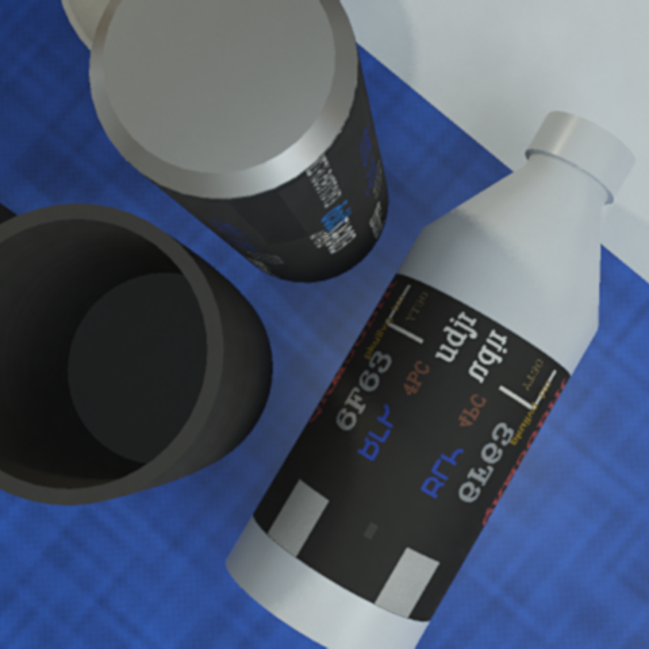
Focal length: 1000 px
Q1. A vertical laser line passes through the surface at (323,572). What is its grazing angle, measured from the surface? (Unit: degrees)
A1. 83°

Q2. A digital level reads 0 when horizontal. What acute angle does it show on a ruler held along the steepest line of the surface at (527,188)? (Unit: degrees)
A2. 39°

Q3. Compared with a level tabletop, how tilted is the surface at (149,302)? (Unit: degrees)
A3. 0°

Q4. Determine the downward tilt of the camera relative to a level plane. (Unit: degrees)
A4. 82°

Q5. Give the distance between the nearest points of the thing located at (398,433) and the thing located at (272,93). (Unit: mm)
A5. 13 mm

